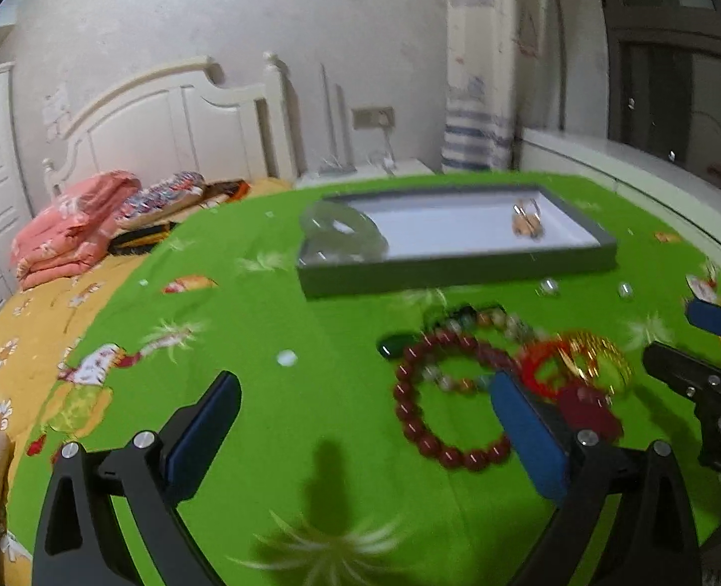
Q1. Report the point-to-point distance between the point at (363, 137) and the grey jewelry tray at (460, 265). [centimeters] Spell it out.
A1. one hundred sixteen centimetres

Q2. how far past the point at (162, 362) is the point at (121, 154), depth-wise
[centimeters] Spell it out.
A2. eighty-five centimetres

Q3. Please report the distance between the lens and the grey jewelry tray at (460, 265). [centimeters] Spell it out.
A3. twenty-two centimetres

Q4. By what amount is the white headboard at (177, 119) deeper than the point at (464, 391)? [centimeters] Spell it out.
A4. eighty-six centimetres

Q5. Estimate depth: the point at (521, 492). [centimeters] Spell it out.
A5. eleven centimetres

Q6. Quick one: depth of the point at (622, 290)? [centimeters] Spell it out.
A6. nineteen centimetres

